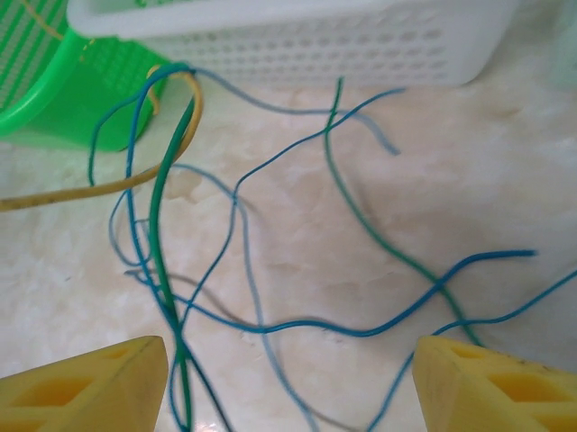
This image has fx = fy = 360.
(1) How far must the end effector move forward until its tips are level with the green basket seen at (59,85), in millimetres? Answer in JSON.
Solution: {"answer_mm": 159}
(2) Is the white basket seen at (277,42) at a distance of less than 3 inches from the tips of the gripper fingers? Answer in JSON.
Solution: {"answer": false}
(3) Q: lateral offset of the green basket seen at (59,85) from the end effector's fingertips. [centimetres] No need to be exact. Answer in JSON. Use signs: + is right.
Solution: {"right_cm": -14}
